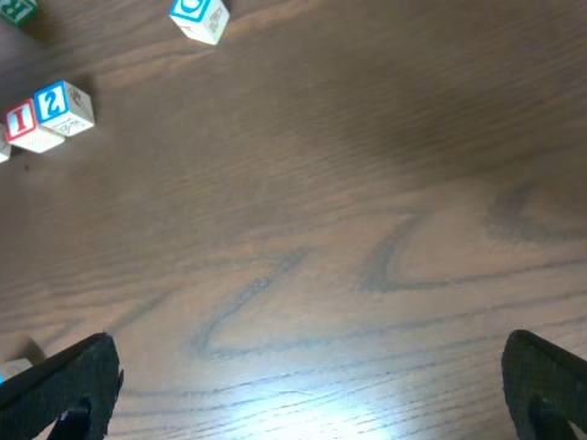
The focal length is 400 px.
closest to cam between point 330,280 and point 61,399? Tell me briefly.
Measured from the camera, the closer of point 330,280 and point 61,399 is point 61,399.
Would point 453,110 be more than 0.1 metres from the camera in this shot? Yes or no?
Yes.
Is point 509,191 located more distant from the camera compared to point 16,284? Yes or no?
No.
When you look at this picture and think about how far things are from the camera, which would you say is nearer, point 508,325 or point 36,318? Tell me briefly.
Measured from the camera, the closer of point 508,325 and point 36,318 is point 508,325.
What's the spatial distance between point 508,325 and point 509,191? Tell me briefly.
A straight line from point 508,325 to point 509,191 would be 0.087 metres long.
